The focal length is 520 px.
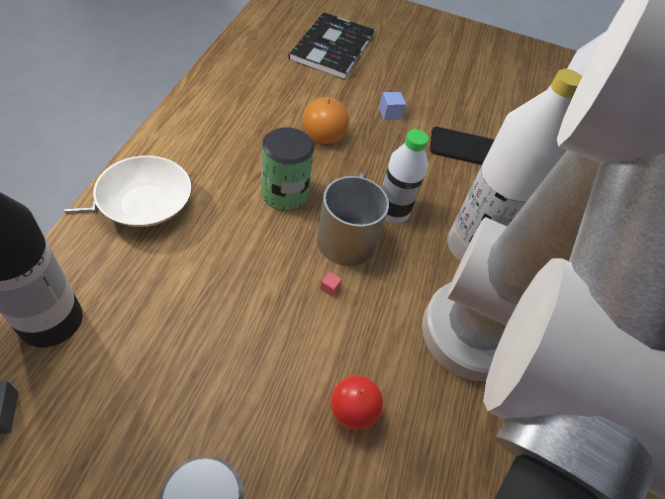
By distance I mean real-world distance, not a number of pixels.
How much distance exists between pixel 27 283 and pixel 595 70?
54.1cm

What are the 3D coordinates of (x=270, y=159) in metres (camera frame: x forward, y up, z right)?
(0.730, 0.125, -0.086)

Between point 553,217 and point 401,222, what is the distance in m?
0.436

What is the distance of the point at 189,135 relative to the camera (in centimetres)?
88.3

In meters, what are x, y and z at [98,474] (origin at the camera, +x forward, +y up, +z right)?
(0.564, -0.243, -0.252)

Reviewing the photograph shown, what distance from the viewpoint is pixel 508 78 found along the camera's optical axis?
110.0cm

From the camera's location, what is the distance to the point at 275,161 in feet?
2.386

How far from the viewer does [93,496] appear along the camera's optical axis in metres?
0.551

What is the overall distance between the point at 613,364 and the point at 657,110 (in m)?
0.130

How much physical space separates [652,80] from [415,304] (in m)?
0.524

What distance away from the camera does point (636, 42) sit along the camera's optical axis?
239 mm

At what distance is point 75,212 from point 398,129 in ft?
1.832

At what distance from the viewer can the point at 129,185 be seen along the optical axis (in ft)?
2.600

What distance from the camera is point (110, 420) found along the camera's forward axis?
1.963 feet

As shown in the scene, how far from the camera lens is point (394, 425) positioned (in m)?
0.635

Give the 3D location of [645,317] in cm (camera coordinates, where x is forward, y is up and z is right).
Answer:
(27.2, -3.6, 16.5)

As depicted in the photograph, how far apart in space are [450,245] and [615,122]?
548 millimetres

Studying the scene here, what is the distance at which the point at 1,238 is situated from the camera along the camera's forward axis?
1.601ft
